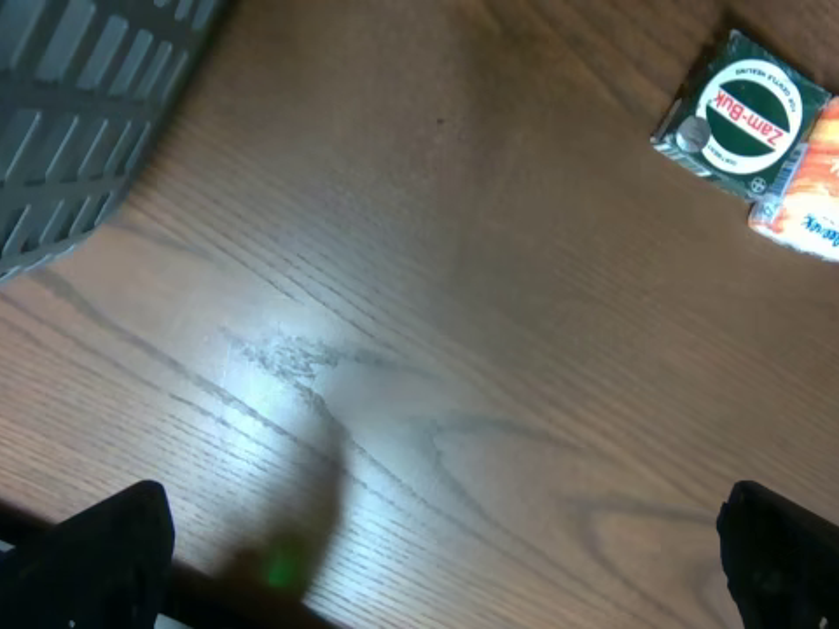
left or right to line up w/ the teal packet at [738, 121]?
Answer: right
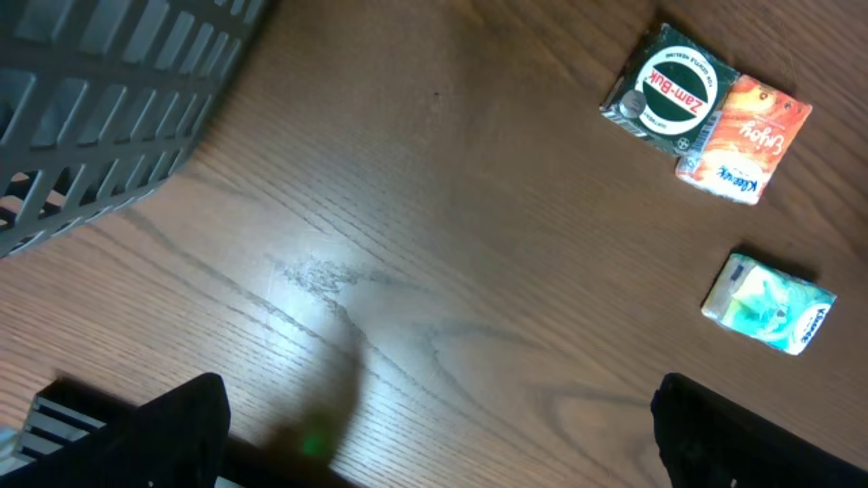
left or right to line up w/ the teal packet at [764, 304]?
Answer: right
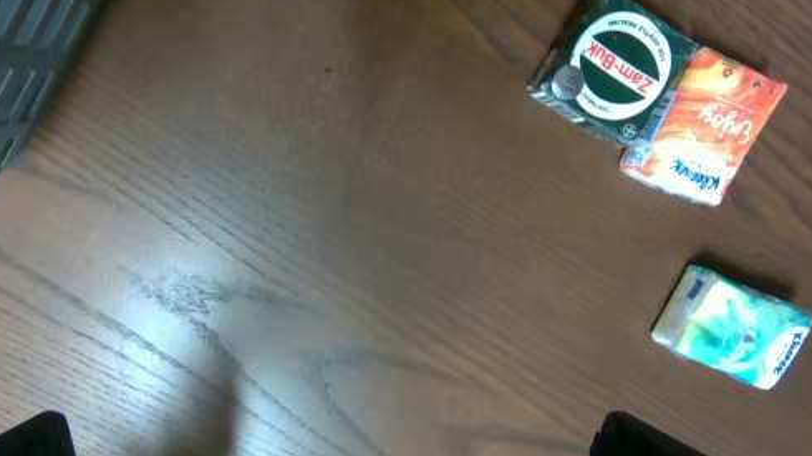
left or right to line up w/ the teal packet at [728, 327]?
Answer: right
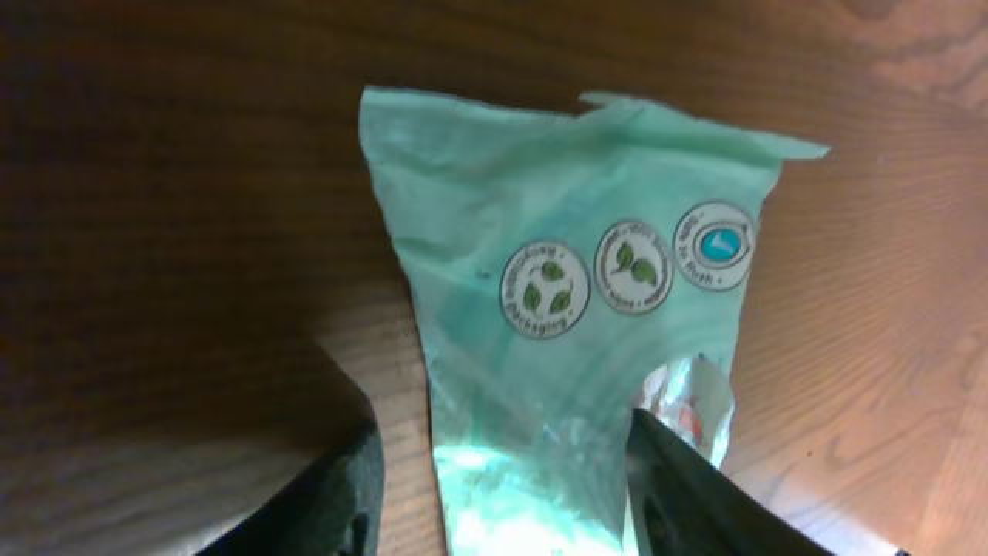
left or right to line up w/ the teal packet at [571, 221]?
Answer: right
